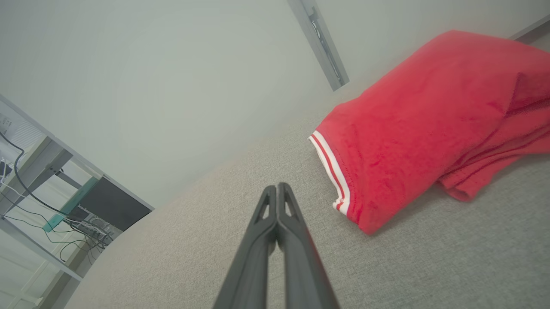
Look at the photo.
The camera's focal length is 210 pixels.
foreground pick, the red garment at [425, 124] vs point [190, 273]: the red garment at [425, 124]
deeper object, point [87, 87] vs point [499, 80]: point [87, 87]
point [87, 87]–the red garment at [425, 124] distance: 95.1 cm
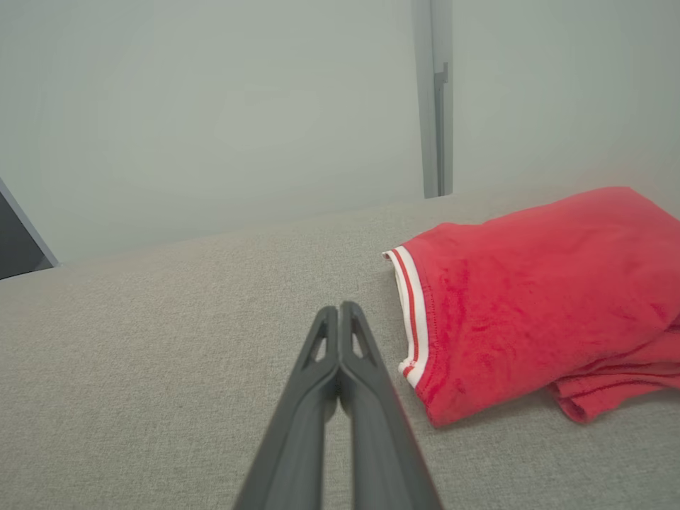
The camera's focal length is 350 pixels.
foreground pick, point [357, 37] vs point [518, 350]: point [518, 350]
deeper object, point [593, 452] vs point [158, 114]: point [158, 114]
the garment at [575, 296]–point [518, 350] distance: 4.9 cm
